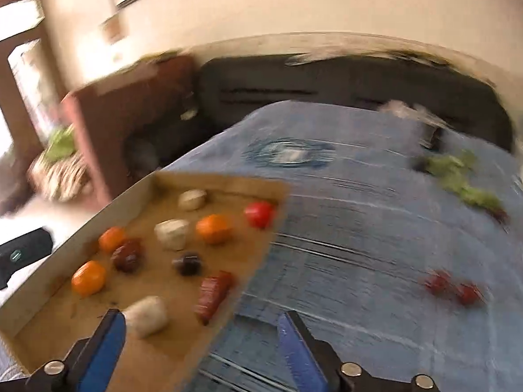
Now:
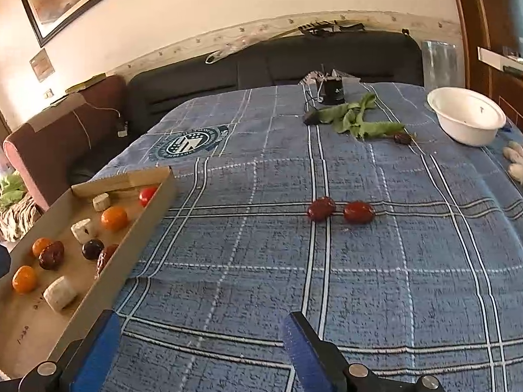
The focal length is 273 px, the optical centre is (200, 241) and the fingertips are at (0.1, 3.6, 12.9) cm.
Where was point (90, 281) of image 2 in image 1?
[186, 308]
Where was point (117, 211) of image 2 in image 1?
[221, 222]
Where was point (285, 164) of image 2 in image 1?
[400, 214]
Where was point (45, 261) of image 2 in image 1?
[120, 262]
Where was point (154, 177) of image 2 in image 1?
[266, 190]
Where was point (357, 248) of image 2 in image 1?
[465, 335]
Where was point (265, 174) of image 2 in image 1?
[381, 221]
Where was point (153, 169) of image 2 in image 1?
[265, 180]
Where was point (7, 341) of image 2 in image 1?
[56, 352]
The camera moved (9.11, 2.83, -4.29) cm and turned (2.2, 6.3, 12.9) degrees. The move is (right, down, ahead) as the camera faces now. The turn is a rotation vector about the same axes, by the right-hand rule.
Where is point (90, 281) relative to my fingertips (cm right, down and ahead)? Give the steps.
In image 1: (186, 308)
Lens distortion: too large to triangulate
Depth: about 27.4 cm
Right of the camera: about -11.9 cm
Down from the camera: about 4.3 cm
From the fingertips = (right, down, depth) - fingertips = (-11.9, 4.3, 27.4) - (0.1, 3.6, 12.9) = (-12.0, 0.7, 14.5) cm
Is that point where the fingertips would close? no
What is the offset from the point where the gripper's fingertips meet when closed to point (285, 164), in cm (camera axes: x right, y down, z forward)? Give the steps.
In image 1: (400, 214)
Lens distortion: too large to triangulate
Depth: about 30.7 cm
Right of the camera: about 10.2 cm
Down from the camera: about -9.3 cm
From the fingertips = (right, down, depth) - fingertips = (10.2, -9.3, 30.7) - (0.1, 3.6, 12.9) = (10.1, -12.9, 17.8) cm
Is that point where the fingertips would close? no
